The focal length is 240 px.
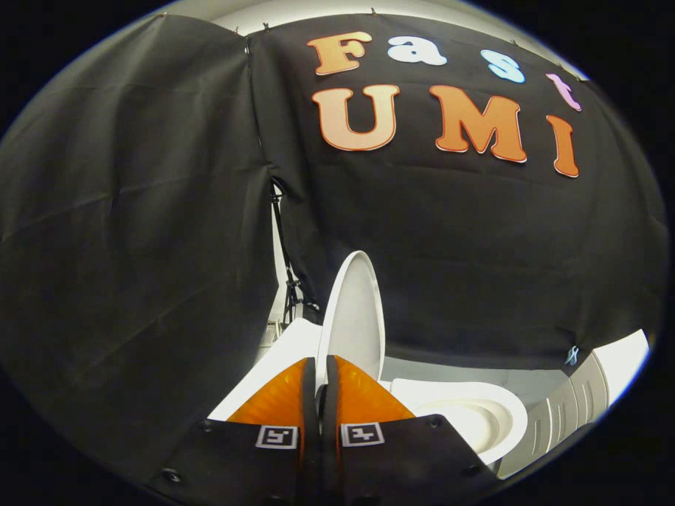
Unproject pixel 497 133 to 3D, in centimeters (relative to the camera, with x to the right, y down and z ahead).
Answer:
(63.4, -54.0, 67.3)

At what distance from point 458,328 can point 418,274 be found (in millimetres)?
426

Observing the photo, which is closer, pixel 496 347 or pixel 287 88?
pixel 287 88

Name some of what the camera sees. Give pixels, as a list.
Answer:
- white ribbed panel (567,410)
- white toilet lid (351,306)
- thin black cable (283,239)
- bowl (476,420)

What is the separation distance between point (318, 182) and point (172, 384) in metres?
1.13

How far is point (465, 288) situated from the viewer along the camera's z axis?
100.0cm

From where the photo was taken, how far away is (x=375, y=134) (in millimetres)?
868

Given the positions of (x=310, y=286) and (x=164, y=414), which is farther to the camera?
(x=310, y=286)

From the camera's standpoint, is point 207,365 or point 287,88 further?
point 287,88

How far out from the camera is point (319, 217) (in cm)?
121.3

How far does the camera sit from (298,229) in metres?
1.28

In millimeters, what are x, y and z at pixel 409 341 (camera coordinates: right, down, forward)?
(414, 566, 1247)

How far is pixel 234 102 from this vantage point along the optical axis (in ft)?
2.64

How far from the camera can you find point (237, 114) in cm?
84.1

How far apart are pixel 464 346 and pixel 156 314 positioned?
142.9 centimetres

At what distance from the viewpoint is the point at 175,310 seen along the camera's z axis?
62.1cm

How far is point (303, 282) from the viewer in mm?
1416

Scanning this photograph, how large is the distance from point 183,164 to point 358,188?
2.320 ft
